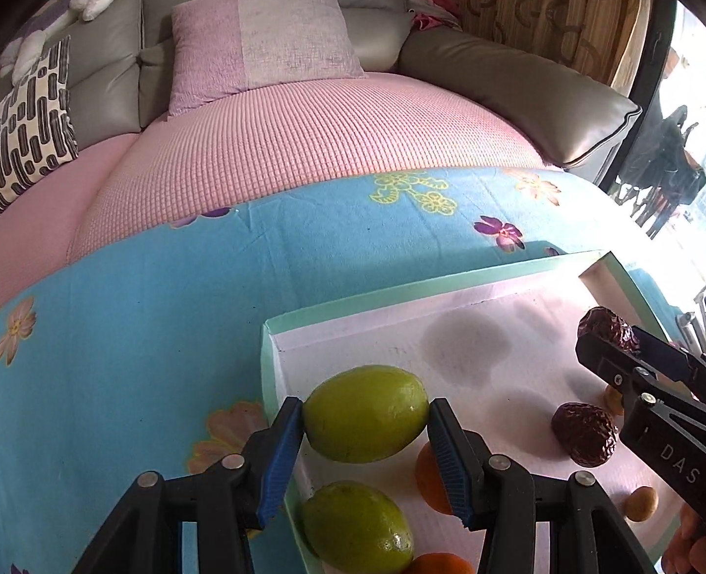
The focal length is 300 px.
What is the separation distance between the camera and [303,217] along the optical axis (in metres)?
0.236

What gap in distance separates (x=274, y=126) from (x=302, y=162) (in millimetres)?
97

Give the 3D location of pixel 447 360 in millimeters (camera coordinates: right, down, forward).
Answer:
(54, 42, 163)

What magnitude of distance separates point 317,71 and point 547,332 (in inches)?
23.51

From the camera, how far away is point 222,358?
0.163 m

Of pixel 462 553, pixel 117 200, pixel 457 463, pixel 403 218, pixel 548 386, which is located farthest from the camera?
pixel 117 200

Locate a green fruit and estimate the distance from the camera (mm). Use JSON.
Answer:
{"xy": [366, 414], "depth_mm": 96}

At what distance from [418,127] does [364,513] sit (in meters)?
0.417

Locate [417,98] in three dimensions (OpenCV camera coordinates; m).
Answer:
(0.106, -0.330, 0.439)

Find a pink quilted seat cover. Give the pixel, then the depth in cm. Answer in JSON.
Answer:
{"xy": [308, 141], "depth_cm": 32.5}

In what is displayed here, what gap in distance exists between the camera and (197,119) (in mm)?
401

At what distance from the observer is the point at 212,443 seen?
0.434 ft

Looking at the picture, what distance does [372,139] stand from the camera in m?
0.336

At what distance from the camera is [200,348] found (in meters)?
0.166

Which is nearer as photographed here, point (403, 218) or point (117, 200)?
point (403, 218)

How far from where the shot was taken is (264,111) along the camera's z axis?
385mm

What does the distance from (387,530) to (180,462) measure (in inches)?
4.52

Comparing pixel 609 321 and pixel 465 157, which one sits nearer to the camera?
pixel 609 321

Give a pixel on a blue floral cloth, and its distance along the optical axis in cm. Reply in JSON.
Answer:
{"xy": [136, 313], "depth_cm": 17.7}

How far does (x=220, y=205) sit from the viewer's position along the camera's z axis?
278 millimetres
